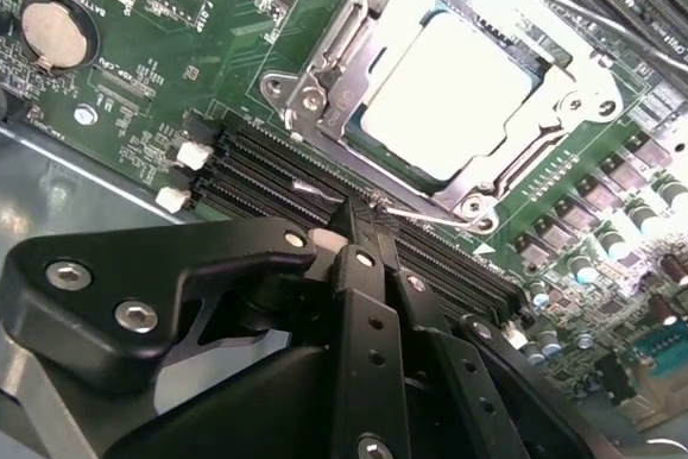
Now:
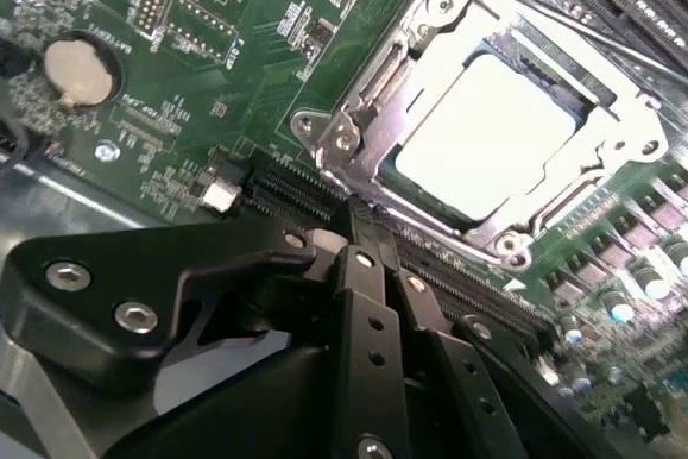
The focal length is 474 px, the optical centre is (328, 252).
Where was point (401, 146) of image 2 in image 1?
[365, 106]
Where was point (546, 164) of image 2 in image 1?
[506, 124]
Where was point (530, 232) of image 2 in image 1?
[495, 194]
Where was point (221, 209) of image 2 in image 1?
[194, 169]
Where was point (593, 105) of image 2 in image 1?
[549, 65]
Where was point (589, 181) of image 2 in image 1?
[550, 141]
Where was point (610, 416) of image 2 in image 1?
[582, 384]
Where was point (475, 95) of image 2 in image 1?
[434, 55]
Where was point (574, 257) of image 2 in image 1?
[540, 220]
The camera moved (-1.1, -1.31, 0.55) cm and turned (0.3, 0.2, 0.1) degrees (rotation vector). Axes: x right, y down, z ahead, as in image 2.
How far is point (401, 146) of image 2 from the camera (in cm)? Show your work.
Match in image 1: (365, 106)
Lens distortion: small
Without the rotation = (365, 106) rotated by (-0.3, -0.2, -0.1) degrees = (363, 109)
Parallax in x = 363 - 401 = -38 px
Pixels from centre = 363 - 328 = 35 px
Depth = (focal length * move right - pixels from centre * move ahead) / parallax = (474 * (-1.1) - 35 * 0.55) / (-38) = (-521.4 - 19.25) / (-38) = -540.65 / (-38) = 14.2 cm
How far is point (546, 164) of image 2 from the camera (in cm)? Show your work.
Match in image 1: (506, 124)
Lens distortion: small
Without the rotation = (506, 124) rotated by (-0.3, -0.2, -0.1) degrees = (504, 127)
Parallax in x = 504 - 546 = -42 px
Pixels from centre = 504 - 328 = 176 px
Depth = (focal length * move right - pixels from centre * move ahead) / parallax = (474 * (-1.1) - 176 * 0.55) / (-42) = (-521.4 - 96.8) / (-42) = -618.2 / (-42) = 14.7 cm
